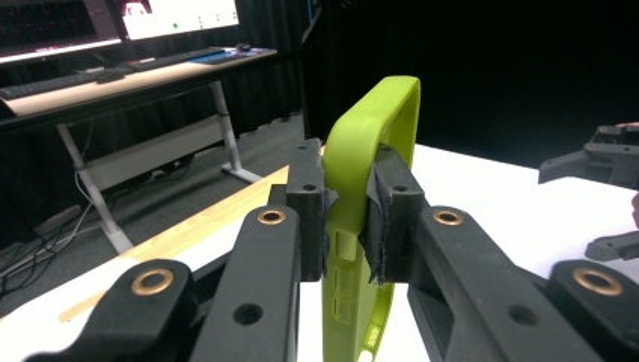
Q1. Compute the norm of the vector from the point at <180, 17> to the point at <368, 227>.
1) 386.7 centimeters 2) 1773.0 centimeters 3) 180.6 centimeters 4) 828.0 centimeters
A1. 3) 180.6 centimeters

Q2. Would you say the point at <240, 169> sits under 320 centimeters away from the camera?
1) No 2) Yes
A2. 2) Yes

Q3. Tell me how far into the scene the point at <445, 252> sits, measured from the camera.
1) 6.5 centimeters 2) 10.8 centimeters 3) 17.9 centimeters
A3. 1) 6.5 centimeters

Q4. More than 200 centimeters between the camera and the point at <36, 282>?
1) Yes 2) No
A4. 2) No

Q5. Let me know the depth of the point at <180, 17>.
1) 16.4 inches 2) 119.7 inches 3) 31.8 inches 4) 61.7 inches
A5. 4) 61.7 inches

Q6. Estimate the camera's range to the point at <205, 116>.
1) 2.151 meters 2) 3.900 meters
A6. 1) 2.151 meters

